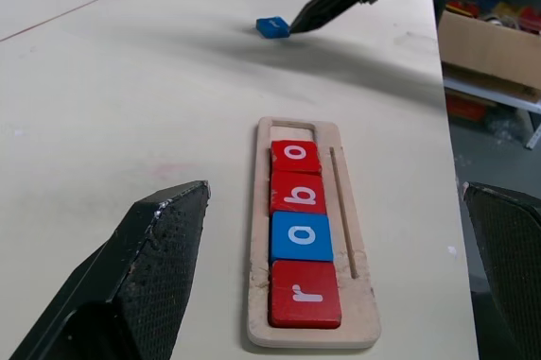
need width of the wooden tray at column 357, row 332 6.3 cm
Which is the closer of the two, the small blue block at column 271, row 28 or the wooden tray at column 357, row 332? The wooden tray
